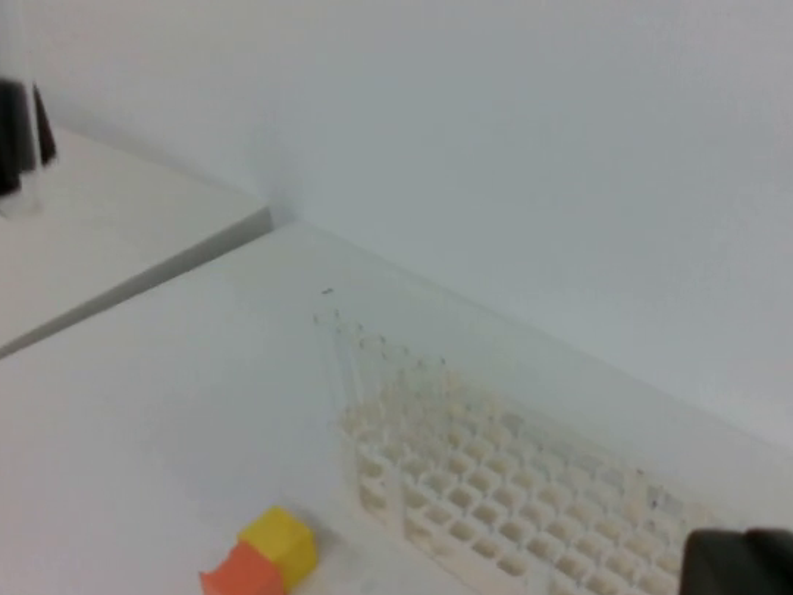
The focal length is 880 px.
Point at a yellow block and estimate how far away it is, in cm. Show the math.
Position in the image: (278, 536)
Edges: (259, 519), (310, 572)
Size in the image = sqrt((310 - 259)^2 + (572 - 519)^2) = 74 px
Physical size ≈ 4.3 cm
Depth = focal length * physical size / size in the image = 880 * 4.3 / 74 = 51.1 cm
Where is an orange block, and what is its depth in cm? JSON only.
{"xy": [243, 591], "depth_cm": 47.6}
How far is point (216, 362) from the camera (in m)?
0.692
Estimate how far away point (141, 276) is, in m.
0.797
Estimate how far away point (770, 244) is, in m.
0.546
